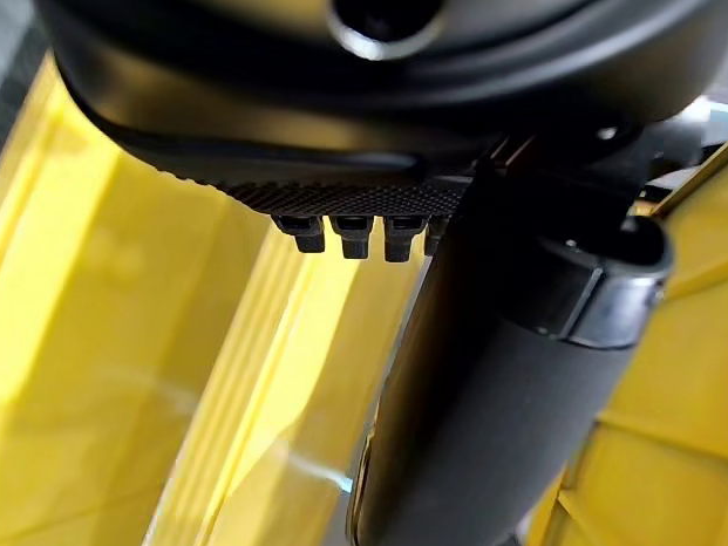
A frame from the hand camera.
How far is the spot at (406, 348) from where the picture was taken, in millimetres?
approximately 74 mm
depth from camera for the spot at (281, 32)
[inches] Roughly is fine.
approximately 2 in
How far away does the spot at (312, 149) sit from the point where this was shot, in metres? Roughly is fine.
approximately 0.06 m
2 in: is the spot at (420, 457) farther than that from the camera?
yes
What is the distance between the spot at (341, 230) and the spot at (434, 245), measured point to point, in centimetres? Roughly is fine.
approximately 4 cm
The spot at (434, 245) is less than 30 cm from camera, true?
yes
